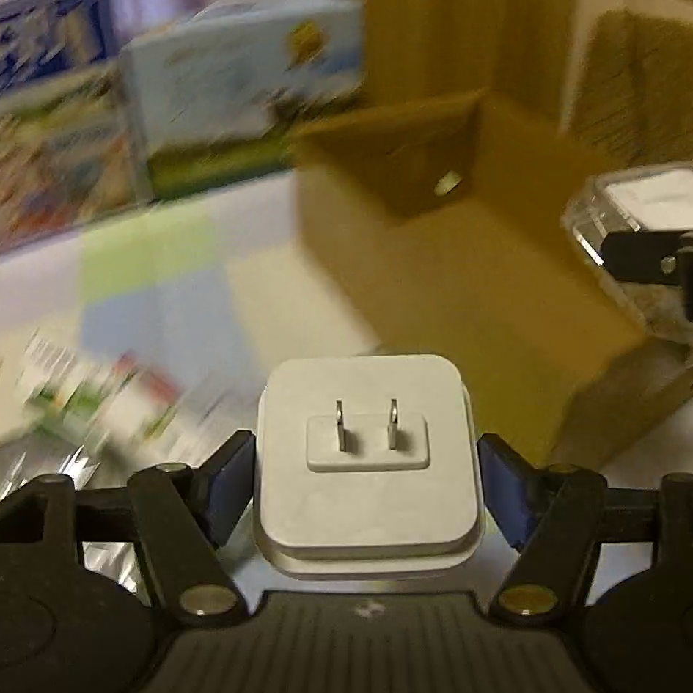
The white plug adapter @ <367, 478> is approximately 0.056 metres in width.
